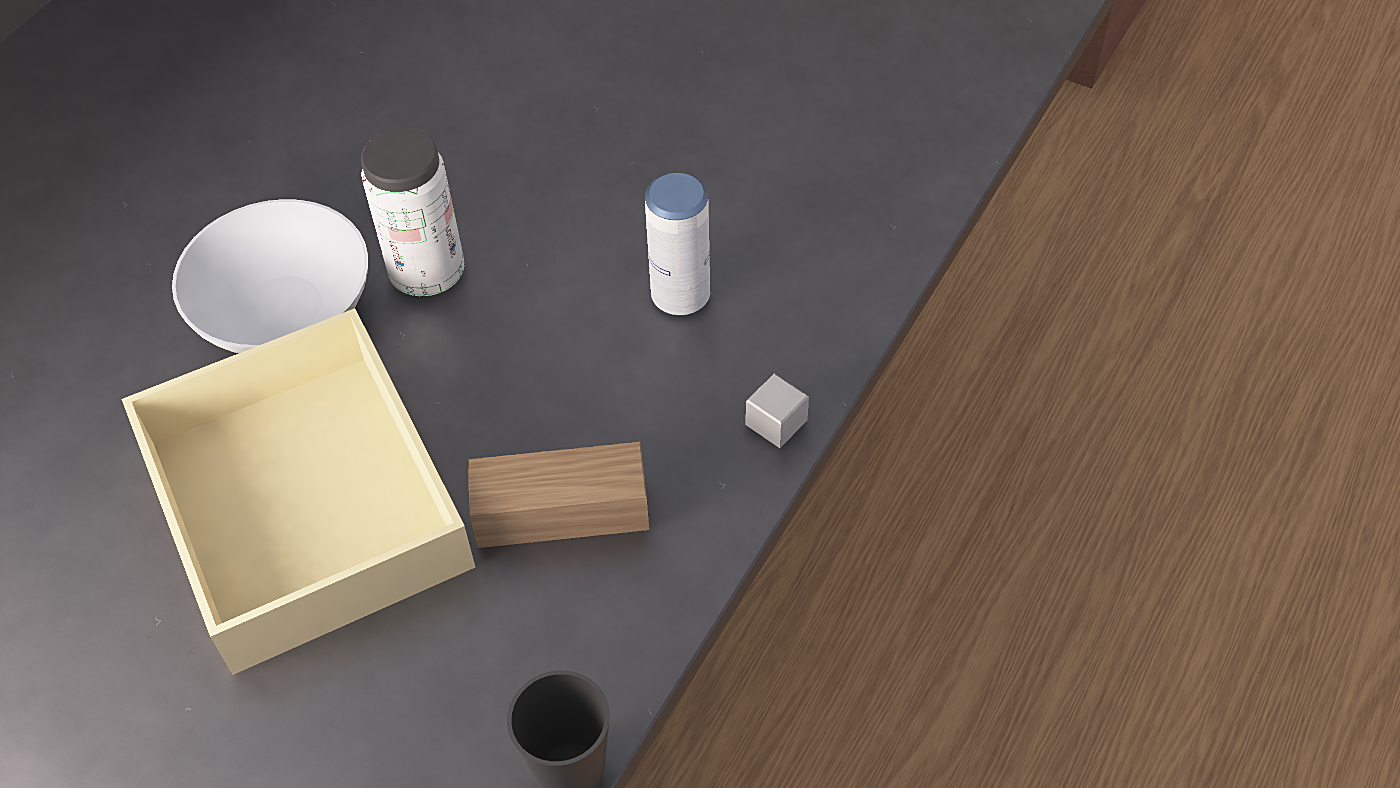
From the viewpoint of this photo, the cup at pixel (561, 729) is 3.8 ft away.
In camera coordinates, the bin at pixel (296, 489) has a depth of 4.3 ft.
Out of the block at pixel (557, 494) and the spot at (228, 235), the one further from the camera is the spot at (228, 235).
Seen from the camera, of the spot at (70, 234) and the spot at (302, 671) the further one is the spot at (70, 234).
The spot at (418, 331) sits 4.6 ft from the camera.
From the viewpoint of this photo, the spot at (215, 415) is 4.4 ft away.
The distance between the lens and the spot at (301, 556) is 4.2 ft.
